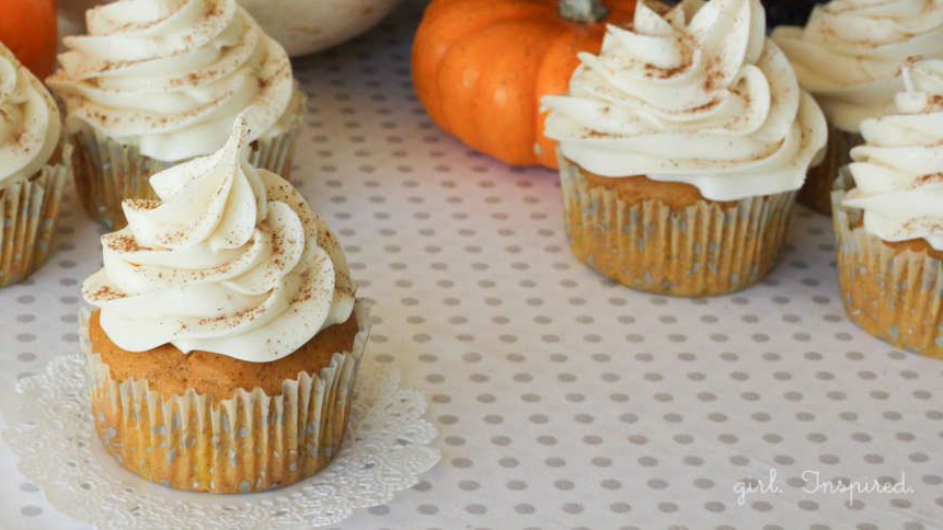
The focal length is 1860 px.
The photo places the orange pumpkin at pixel <509, 55> at a depth of 22.2 inches.
The photo places the cupcake at pixel <221, 330> at a depth of 16.2 inches.
The photo places the white frosting swirl at pixel <692, 101> at a depth of 19.5 inches.
The photo places the cupcake liner at pixel <227, 424> at a depth of 16.5 inches.
The photo places point <517, 119> at a depth of 22.1 inches.
The photo places point <600, 125> at a depth of 19.9 inches.
The distance separating the cupcake liner at pixel <227, 424> and the cupcake at pixel <221, 330> is roughly 0.9 inches.
